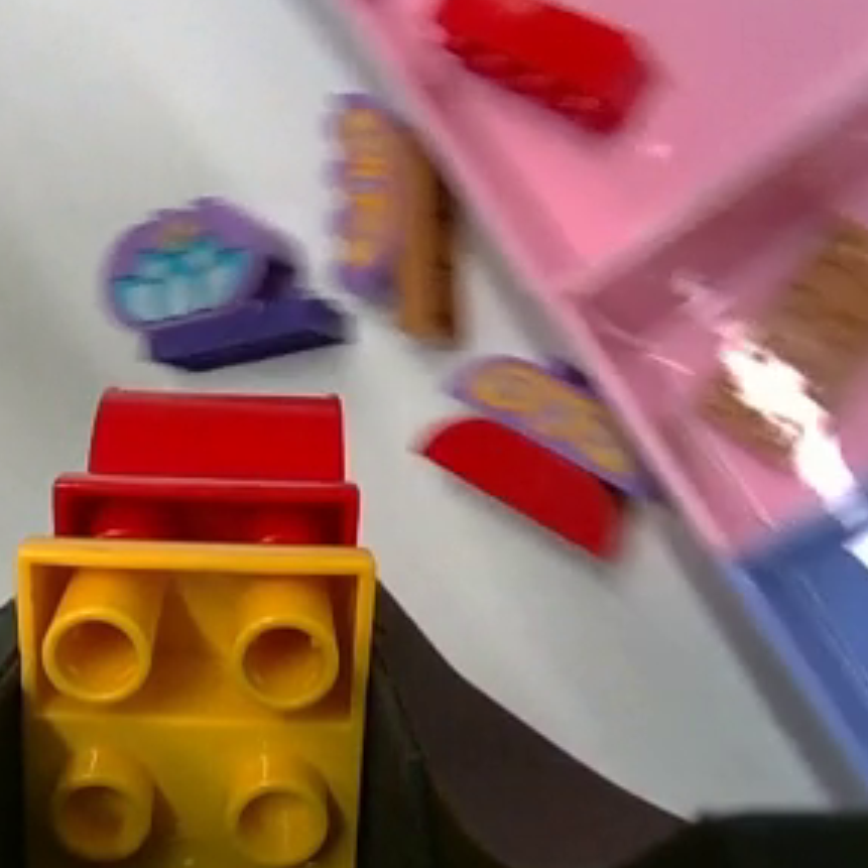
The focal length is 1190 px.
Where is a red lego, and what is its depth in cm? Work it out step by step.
Location: (533, 40)
Edge pixels: (513, 94), (559, 3)
Apparent size = √((559 - 513)² + (94 - 3)²) = 102 px
Real size ≈ 3.0 cm
Depth = focal length · real size / apparent size = 1190 · 3.0 / 102 = 35.0 cm
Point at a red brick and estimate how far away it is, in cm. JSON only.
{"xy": [216, 449], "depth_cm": 14.3}
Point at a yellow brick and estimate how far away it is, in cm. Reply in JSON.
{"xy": [195, 842], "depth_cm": 11.4}
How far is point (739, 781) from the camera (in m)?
0.33
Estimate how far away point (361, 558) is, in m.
0.11
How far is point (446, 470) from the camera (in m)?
0.38
